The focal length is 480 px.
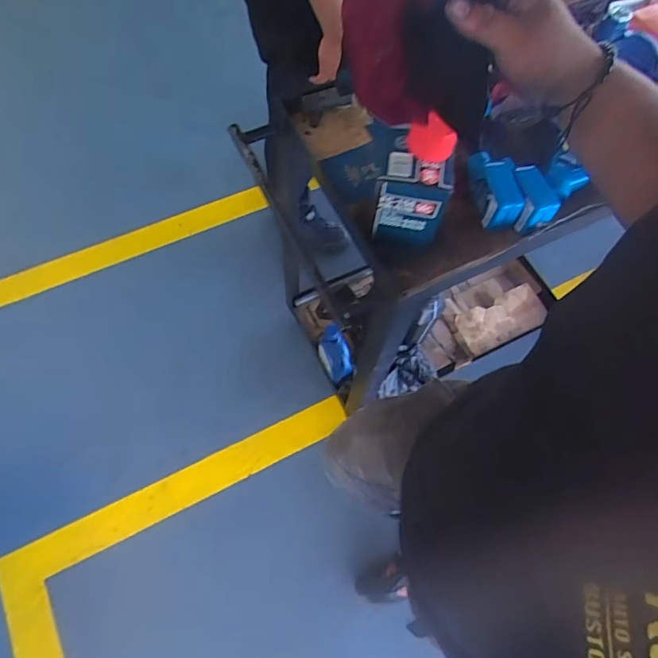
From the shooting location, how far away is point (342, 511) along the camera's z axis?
1560mm

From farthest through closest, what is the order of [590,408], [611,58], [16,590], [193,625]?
[193,625] → [16,590] → [590,408] → [611,58]

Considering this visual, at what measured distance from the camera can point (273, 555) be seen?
4.980 feet

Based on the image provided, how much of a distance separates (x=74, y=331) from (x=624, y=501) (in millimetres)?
1570

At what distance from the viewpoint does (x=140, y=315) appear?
5.343 ft

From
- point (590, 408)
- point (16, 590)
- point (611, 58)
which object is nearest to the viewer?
point (611, 58)

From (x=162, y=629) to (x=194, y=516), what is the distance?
32.0 centimetres

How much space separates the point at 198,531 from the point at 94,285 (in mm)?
851

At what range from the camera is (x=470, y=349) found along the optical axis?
58.93 inches

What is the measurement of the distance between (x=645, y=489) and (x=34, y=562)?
4.642 ft

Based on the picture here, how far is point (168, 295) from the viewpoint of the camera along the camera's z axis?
164.9cm

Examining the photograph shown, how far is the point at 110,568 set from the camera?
132.9cm

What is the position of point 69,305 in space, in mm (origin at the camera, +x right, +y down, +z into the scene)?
(-846, -76, 1581)

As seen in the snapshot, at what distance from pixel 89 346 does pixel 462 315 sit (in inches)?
47.82

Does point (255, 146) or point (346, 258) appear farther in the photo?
point (346, 258)

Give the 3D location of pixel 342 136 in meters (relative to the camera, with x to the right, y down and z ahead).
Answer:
(0.025, -0.353, 0.888)

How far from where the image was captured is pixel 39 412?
1.562 metres

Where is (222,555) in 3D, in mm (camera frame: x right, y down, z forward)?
(-322, 682, 1458)

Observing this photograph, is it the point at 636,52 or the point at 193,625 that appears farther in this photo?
the point at 193,625

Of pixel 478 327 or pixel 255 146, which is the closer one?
pixel 255 146

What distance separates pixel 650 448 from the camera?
56.2cm

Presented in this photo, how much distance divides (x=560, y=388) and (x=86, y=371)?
148.9 centimetres

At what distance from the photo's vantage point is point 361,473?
822 millimetres
